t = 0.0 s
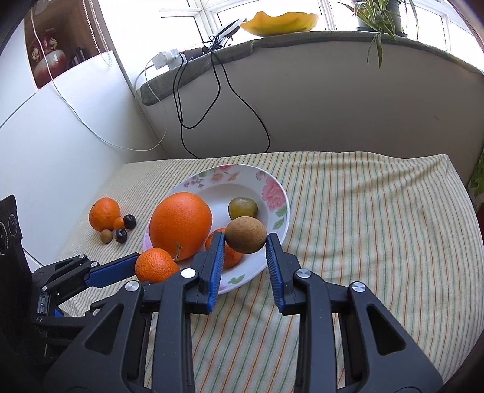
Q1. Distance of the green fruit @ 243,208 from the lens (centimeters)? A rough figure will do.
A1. 20

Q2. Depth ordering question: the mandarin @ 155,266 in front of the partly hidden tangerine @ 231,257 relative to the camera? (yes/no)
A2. Yes

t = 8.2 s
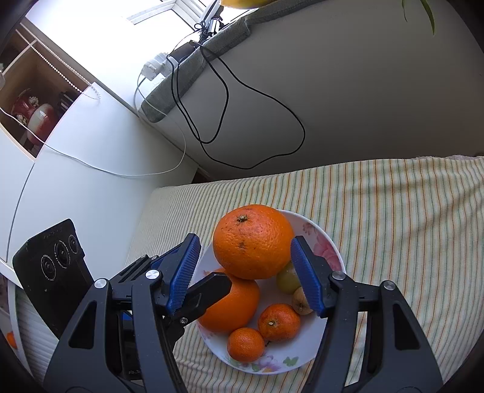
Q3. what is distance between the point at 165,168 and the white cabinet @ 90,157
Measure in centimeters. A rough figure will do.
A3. 26

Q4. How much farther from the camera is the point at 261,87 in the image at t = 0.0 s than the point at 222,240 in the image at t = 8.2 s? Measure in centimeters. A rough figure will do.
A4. 24

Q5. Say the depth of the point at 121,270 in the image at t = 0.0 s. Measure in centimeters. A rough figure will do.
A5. 12

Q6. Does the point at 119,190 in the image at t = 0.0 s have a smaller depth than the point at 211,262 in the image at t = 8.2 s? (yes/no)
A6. No

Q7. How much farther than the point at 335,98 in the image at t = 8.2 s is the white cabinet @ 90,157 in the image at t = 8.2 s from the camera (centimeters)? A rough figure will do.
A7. 10

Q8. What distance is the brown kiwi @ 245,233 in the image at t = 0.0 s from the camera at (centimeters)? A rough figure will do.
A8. 11

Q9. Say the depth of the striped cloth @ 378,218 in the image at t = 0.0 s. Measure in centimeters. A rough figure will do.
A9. 16

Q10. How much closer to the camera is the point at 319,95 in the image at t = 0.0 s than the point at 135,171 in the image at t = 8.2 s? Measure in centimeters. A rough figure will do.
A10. 15

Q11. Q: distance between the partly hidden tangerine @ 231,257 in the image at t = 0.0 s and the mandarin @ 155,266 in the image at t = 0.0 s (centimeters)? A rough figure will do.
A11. 7

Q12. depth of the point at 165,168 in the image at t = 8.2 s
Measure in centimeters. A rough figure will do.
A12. 59

